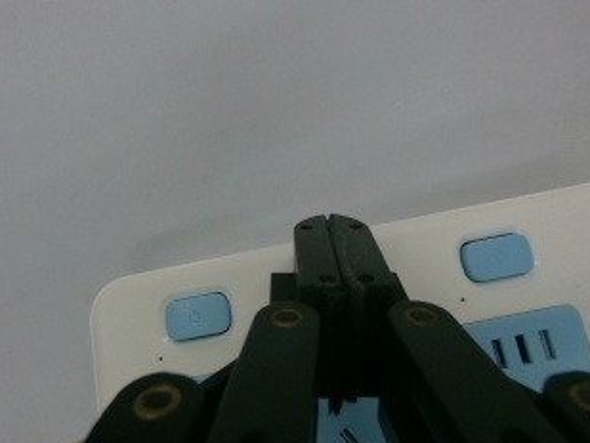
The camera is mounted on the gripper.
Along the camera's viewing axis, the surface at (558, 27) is 159 mm out.
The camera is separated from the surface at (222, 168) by 156 mm.
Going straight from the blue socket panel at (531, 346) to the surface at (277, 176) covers 97 mm.
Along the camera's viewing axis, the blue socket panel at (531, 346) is 111 mm out.
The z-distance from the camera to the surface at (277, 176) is 154 mm.
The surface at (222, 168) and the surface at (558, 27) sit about 140 mm from each other.
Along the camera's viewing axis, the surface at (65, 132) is 163 mm out.
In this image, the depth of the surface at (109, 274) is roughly 151 mm.
